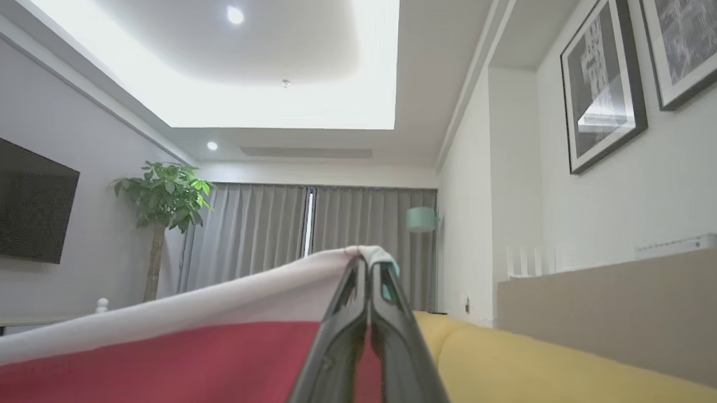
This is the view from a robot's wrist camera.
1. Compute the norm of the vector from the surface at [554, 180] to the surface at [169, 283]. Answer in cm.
About 376.6cm apart.
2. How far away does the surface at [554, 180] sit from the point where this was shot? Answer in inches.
Its depth is about 63.0in.
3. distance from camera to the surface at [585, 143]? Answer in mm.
Somewhere near 1299mm.
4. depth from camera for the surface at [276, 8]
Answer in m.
About 2.053m from the camera.
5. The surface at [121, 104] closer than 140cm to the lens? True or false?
False.
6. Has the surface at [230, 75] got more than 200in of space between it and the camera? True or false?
False.
